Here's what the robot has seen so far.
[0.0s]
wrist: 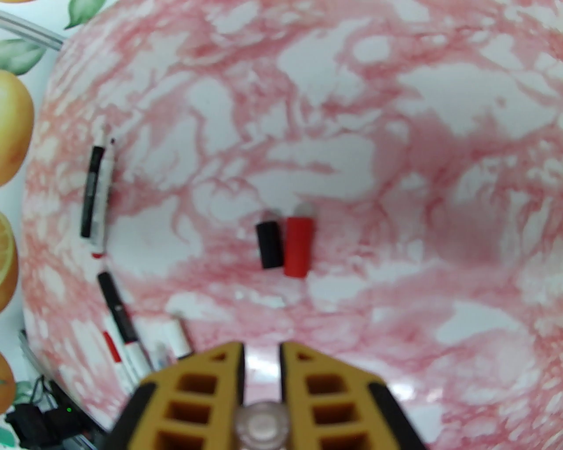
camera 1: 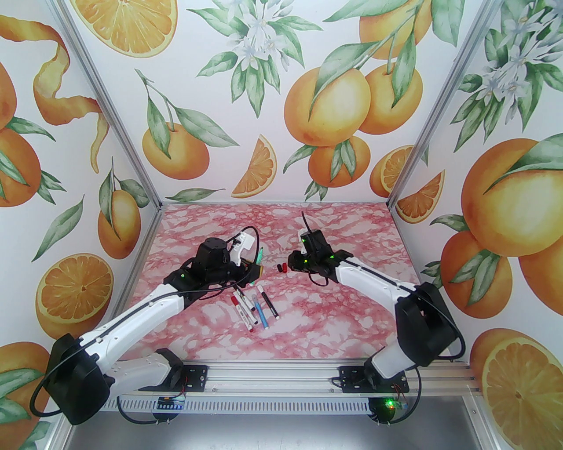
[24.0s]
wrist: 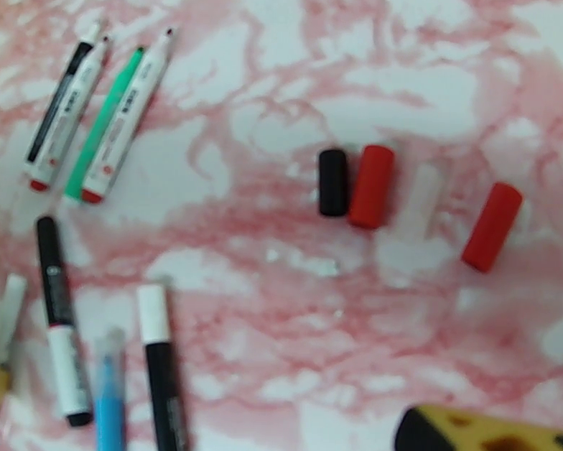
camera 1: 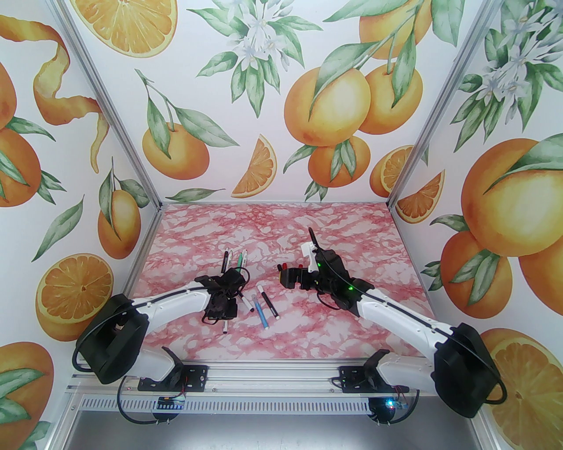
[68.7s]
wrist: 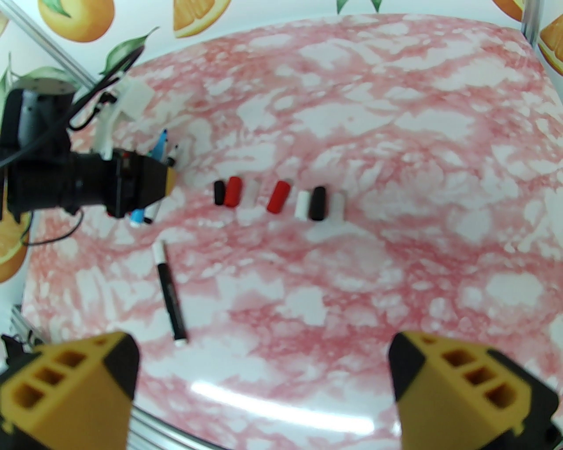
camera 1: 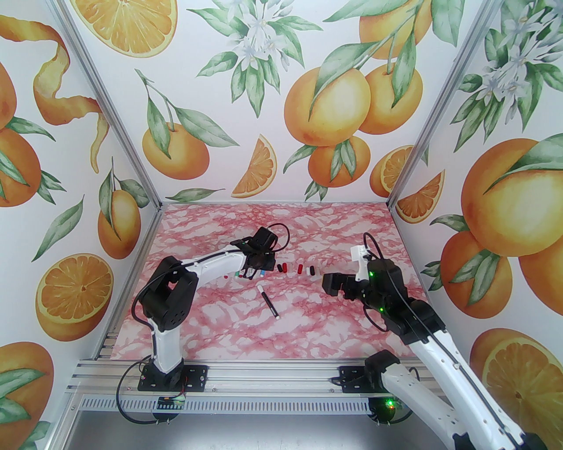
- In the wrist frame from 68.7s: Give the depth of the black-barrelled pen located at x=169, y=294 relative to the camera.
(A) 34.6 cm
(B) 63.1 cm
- A
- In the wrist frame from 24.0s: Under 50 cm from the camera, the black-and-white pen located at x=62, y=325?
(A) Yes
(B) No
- A
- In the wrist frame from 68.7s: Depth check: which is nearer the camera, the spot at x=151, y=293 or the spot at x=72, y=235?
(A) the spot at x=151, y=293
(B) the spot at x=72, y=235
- A
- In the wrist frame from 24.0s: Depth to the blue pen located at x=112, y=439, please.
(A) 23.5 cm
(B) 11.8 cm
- A
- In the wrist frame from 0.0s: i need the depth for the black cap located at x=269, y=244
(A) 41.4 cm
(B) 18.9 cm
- B
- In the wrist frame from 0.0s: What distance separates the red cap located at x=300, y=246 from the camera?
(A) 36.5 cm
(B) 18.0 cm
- B
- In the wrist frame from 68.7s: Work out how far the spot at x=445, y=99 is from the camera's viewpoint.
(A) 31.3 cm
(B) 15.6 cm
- A
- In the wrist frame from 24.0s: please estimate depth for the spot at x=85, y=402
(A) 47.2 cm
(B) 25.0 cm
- B
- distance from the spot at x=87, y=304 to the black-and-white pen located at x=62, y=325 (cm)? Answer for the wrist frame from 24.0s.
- 2.2 cm
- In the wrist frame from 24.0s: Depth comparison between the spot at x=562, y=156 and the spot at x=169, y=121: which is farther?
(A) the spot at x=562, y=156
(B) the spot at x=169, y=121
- B
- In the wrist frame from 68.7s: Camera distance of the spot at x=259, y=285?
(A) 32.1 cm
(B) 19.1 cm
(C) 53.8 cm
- A
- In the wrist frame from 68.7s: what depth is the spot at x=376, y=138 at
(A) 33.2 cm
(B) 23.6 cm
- A
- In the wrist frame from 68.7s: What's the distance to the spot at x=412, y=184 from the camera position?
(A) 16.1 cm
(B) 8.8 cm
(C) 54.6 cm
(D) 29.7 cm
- D
